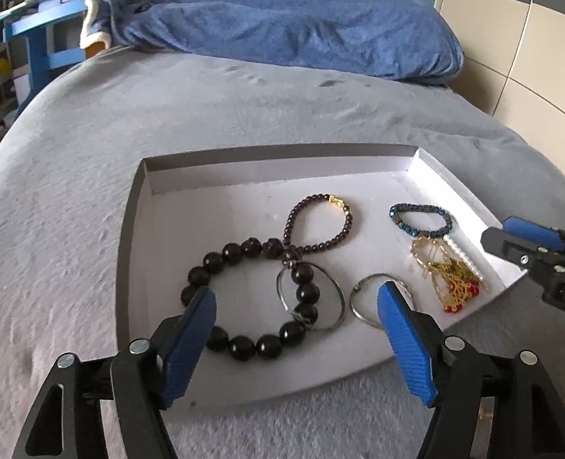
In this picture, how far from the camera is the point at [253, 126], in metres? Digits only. 0.350
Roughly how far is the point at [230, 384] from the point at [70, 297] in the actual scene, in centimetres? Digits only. 12.2
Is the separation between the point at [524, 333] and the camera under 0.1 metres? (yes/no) No
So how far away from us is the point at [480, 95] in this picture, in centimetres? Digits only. 118.9
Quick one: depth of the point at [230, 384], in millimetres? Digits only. 128
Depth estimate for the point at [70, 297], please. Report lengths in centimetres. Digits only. 14.5
